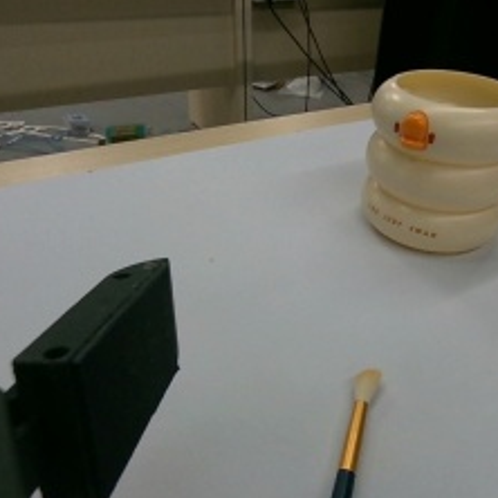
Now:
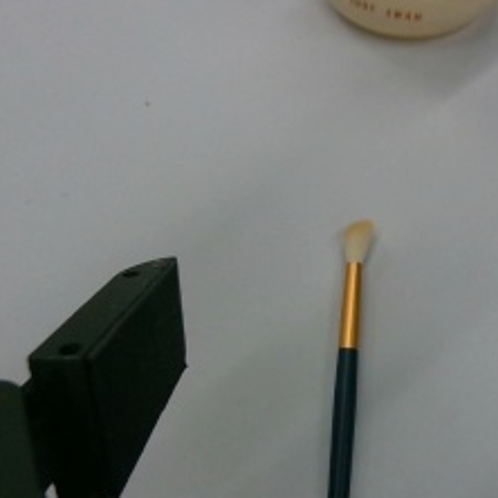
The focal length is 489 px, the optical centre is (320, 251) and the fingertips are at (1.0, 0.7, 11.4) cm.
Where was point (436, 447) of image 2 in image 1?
out of view
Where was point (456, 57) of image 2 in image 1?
[464, 269]
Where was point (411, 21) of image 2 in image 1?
[428, 237]
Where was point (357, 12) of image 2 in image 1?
[387, 226]
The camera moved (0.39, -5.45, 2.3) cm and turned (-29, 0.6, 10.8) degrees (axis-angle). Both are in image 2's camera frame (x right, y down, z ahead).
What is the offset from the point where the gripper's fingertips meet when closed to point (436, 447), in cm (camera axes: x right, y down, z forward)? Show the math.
In image 1: out of view, so can't triangulate
Depth by eye ≈ 16.8 cm
Right of the camera = (x - centre x) × depth / focal length = (436 - 320) × 16.8 / 489 = 4.0 cm
Down from the camera = (y - centre y) × depth / focal length = (447 - 251) × 16.8 / 489 = 6.7 cm
From the fingertips = (right, down, depth) - fingertips = (4.0, 6.7, 16.8) - (1.0, 0.7, 11.4) = (3.0, 6.0, 5.4) cm
Between the fingers? no
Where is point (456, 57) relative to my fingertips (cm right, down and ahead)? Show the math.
In image 1: (464, 269)
Lens distortion: small
Corrected for the turn = (464, 269) rotated by (29, -0.6, -10.8) degrees = (453, -28)
Parallax in y = -28 - 57 = -85 px
Pixels from centre = -28 - 251 = -279 px
Depth = (focal length × move down - pixels from centre × move ahead) / parallax = (489 × (-5.45) - (-279) × 2.3) / (-85) = (-2665.05 - (-641.7)) / (-85) = -2023.35 / (-85) = 23.8 cm
Right of the camera = (x - centre x) × depth / focal length = (456 - 320) × 23.8 / 489 = 6.6 cm
Down from the camera = (y - centre y) × depth / focal length = (57 - 251) × 23.8 / 489 = -9.4 cm
From the fingertips = (right, down, depth) - fingertips = (6.6, -9.4, 23.8) - (1.0, 0.7, 11.4) = (5.6, -10.1, 12.4) cm
Between the fingers? no
